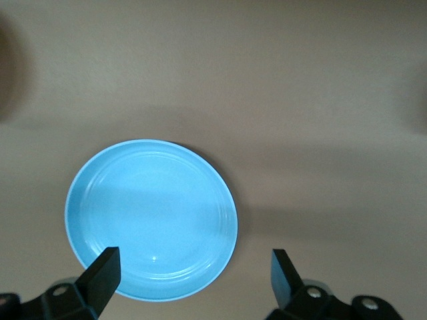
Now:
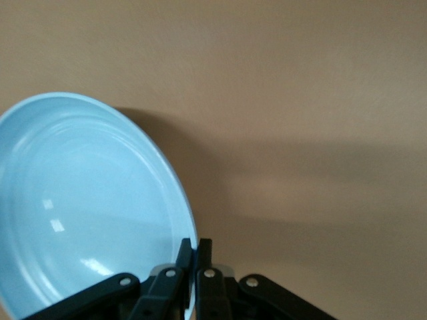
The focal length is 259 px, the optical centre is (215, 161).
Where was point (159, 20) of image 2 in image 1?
[198, 80]
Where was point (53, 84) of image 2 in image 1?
[121, 123]
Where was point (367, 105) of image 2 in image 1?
[342, 137]
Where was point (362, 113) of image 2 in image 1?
[339, 143]
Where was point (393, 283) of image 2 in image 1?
[364, 262]
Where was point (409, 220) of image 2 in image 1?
[374, 217]
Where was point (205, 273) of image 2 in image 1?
on the gripper
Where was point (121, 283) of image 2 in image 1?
on the gripper
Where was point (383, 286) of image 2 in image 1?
[357, 265]
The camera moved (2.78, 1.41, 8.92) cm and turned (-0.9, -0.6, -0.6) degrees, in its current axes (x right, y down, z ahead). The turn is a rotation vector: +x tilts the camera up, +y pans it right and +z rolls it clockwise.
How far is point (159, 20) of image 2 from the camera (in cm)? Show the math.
Same point in image 1: (198, 80)
Lens distortion: small
Corrected for the turn = (198, 80) rotated by (0.9, 0.6, 0.6) degrees = (202, 75)
Disparity in y = 75 − 20 = 55 px
Pixels from centre = 75 − 161 = -86 px
Depth = (focal length × move down − pixels from centre × move ahead) / disparity = (259 × 1.41 − (-86) × 8.92) / 55 = (365.19 − (-767.12)) / 55 = 1132.31 / 55 = 20.6 cm
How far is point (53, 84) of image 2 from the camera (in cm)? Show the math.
Same point in image 1: (121, 123)
Lens distortion: small
Corrected for the turn = (121, 123) rotated by (0.9, 0.6, 0.6) degrees = (124, 118)
Disparity in x = 124 − 53 = 71 px
Pixels from centre = 124 − 215 = -91 px
Depth = (focal length × move right − pixels from centre × move ahead) / disparity = (259 × 2.78 − (-91) × 8.92) / 71 = (720.02 − (-811.72)) / 71 = 1531.74 / 71 = 21.6 cm
